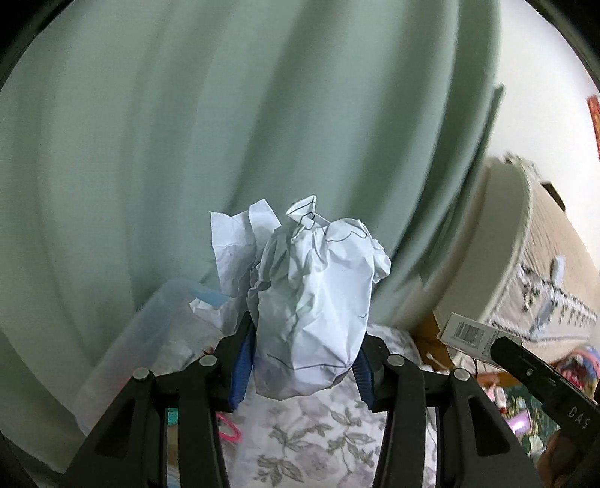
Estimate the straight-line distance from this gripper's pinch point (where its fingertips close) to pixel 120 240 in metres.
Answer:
0.328

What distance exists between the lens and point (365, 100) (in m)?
0.336

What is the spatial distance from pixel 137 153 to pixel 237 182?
21.6 cm

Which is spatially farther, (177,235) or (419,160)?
(177,235)

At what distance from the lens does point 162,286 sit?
32.7 cm

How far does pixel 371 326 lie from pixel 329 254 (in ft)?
1.951

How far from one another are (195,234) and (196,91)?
282 millimetres

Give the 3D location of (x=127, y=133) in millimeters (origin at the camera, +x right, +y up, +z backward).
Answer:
(-256, 187, -235)

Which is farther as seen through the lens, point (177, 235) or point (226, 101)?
point (177, 235)

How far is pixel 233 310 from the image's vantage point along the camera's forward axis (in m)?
0.121

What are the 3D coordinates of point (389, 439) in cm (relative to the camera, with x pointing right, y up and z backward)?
(2.4, -4.8, -4.3)

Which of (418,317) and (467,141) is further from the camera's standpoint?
(418,317)

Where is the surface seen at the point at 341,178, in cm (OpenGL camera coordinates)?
(8.4, 15.6, -43.1)

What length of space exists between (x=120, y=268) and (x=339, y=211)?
438 mm

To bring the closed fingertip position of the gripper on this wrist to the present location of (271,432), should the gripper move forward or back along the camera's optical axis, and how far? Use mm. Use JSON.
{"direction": "forward", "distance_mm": 175}

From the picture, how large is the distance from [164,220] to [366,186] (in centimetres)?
40.1

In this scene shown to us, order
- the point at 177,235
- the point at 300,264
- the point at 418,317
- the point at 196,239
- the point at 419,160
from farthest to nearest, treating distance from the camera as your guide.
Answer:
1. the point at 418,317
2. the point at 196,239
3. the point at 177,235
4. the point at 419,160
5. the point at 300,264

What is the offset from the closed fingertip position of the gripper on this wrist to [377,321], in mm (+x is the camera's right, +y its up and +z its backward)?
(224, -146, -488)

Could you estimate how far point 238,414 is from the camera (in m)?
0.321

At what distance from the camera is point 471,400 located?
0.162 ft

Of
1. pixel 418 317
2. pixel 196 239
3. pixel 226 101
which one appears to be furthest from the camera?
pixel 418 317

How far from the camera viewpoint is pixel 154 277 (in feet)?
1.423

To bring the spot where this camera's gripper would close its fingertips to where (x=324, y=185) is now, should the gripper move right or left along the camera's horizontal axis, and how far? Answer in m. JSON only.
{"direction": "right", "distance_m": 0.049}

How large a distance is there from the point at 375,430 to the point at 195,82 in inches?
27.30

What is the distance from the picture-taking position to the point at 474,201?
1.385ft

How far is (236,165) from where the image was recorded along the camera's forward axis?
425mm

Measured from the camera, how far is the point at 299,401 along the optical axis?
1.226 ft
